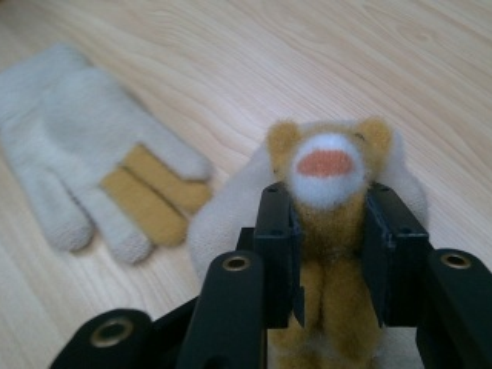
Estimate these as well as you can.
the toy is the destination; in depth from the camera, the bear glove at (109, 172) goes closer
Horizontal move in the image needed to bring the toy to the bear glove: left.
